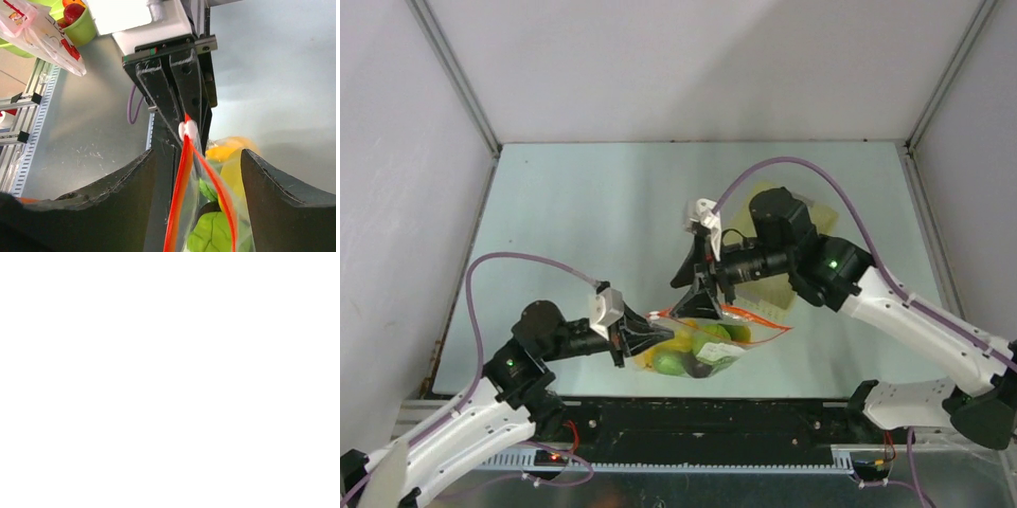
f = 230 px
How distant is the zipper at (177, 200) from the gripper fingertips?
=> 2.1 in
